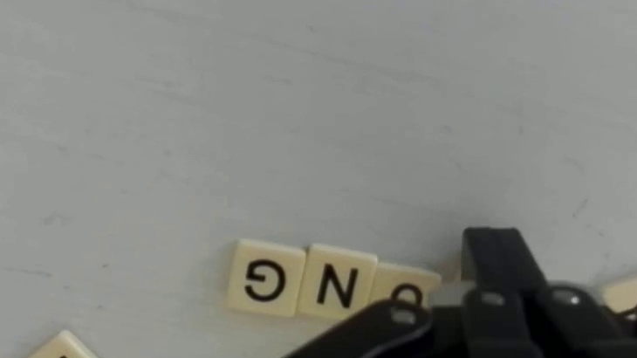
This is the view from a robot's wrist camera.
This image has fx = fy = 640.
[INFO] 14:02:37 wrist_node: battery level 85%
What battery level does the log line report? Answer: The log line reports a battery level of 85%.
How far off is the spot at 265,278 from the point at 427,10? Answer in centimeters. Digits only. Answer: 8.1
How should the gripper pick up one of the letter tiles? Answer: Grip it lightly by opposite edges and lift it slowly so the neighbouring tiles are not knocked out of line.
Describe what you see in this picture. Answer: Cream-coloured tiles with black letters lie on a pale, scuffed surface, with a black gripper partly covering some of them at the lower right.
I'd like to know the distance between the point at 79,38 and the point at 141,167. Answer in centimeters. Digits only. Answer: 3.4
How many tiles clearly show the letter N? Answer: One tile clearly shows the letter N.
